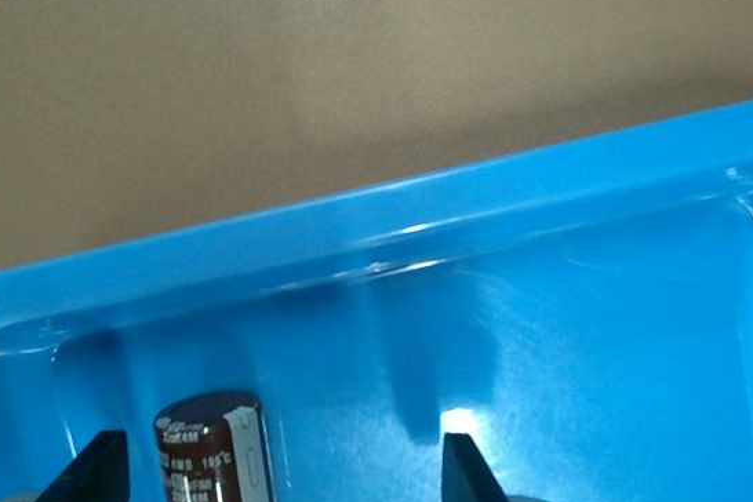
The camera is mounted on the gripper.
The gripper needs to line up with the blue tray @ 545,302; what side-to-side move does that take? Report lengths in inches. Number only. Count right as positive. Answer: 3.0
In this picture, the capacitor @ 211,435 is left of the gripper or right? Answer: left
